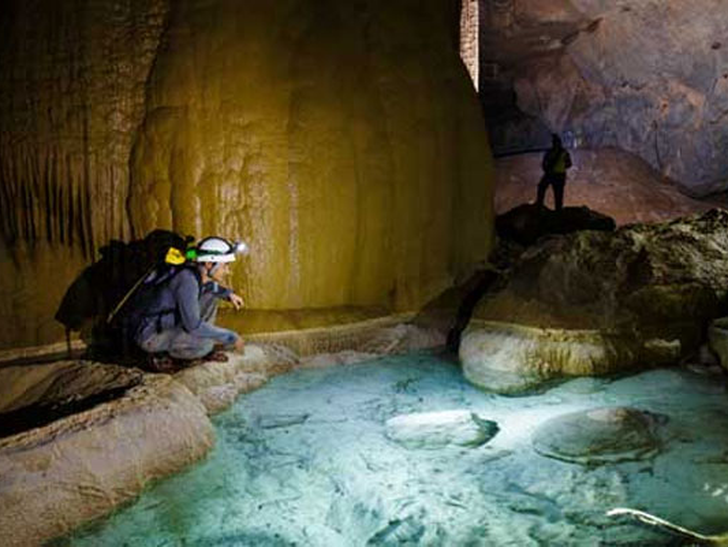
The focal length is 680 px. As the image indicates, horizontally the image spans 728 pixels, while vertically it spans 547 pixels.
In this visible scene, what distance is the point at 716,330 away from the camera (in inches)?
253

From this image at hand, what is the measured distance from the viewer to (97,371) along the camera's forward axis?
4.97 m

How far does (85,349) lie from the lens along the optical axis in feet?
22.8

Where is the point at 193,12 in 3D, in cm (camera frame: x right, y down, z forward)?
(-179, -273, 719)

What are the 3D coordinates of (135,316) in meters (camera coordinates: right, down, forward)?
(-1.88, 0.35, 5.65)

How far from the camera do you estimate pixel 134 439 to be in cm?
419

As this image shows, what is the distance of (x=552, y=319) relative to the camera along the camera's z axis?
644 cm

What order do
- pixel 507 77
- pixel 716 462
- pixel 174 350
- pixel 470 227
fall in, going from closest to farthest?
pixel 716 462 → pixel 174 350 → pixel 470 227 → pixel 507 77

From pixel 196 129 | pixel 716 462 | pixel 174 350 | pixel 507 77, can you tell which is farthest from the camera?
pixel 507 77

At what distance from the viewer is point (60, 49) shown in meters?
6.99

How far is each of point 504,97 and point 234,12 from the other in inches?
550

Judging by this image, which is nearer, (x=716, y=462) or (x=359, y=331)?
(x=716, y=462)

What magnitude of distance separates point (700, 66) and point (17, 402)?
13797 mm

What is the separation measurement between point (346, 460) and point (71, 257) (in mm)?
4077

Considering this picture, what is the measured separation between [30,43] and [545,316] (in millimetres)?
5876

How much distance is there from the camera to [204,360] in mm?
5821

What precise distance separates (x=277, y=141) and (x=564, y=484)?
15.2ft

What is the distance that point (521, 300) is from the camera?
6.74 m

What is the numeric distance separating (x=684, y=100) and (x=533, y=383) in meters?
11.1

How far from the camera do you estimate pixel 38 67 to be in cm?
700

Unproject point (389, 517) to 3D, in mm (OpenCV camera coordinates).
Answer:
(143, 1339, 3759)

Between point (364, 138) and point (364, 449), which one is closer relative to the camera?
point (364, 449)
